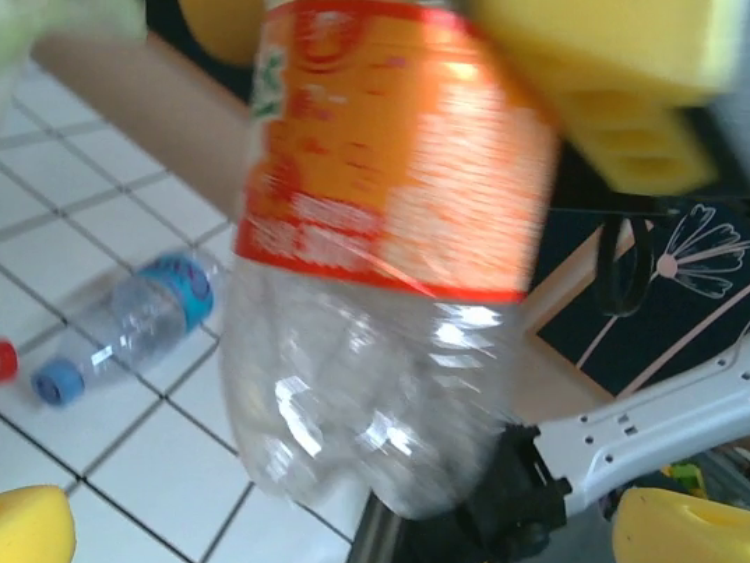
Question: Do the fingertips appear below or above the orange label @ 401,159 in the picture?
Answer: Below

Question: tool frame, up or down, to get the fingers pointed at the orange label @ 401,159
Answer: Up

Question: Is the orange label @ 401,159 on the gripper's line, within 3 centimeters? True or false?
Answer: False

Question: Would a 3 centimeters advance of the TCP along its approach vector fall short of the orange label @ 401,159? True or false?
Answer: False

